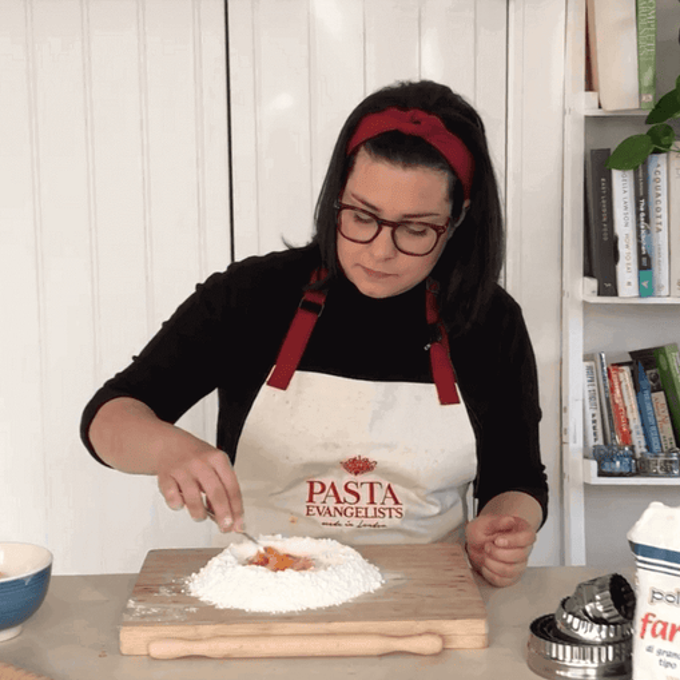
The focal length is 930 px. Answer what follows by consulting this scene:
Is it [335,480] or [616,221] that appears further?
[616,221]

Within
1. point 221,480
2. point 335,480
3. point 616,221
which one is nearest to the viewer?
point 221,480

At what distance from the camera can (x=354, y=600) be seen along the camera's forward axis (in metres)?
1.20

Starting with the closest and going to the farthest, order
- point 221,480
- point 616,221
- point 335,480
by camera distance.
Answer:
point 221,480, point 335,480, point 616,221

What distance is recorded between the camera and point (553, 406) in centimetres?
250

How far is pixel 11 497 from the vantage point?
8.29ft

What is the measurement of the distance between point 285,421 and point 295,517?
0.18m

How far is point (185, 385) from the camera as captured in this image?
1691 mm

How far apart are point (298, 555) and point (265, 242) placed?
4.25 feet

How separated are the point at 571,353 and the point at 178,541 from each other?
3.87ft

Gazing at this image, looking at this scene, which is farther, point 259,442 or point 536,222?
point 536,222

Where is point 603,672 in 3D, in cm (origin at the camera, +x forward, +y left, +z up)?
(104, -30, -37)

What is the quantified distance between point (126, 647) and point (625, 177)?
1.77m

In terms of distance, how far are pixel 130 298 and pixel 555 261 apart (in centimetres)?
114

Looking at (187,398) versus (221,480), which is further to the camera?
(187,398)

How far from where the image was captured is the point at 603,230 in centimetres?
238

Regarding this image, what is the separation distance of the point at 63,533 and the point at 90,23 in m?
1.36

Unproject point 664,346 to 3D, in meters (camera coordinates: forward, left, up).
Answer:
(2.50, -0.87, -0.02)

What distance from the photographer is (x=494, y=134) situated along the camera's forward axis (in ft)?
8.06

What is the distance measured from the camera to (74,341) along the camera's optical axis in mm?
2493

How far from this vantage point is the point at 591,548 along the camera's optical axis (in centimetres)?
266

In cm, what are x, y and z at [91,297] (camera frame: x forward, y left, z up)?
(249, 67, 11)

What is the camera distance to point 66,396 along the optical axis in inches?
98.5
